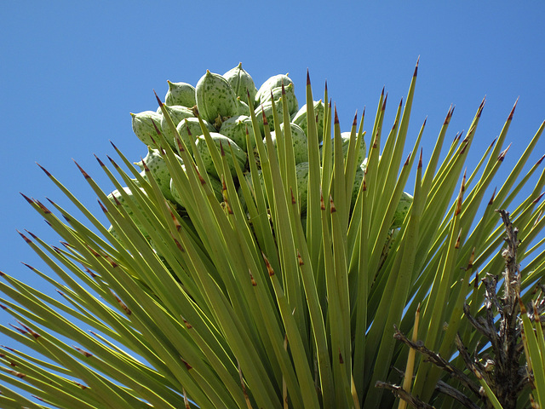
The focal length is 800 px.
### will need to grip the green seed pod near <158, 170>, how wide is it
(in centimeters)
5.0 centimeters

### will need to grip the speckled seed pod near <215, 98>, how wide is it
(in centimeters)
4.9 centimeters

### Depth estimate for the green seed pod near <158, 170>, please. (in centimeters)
95.5 centimeters

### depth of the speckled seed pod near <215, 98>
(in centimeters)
101.4 centimeters

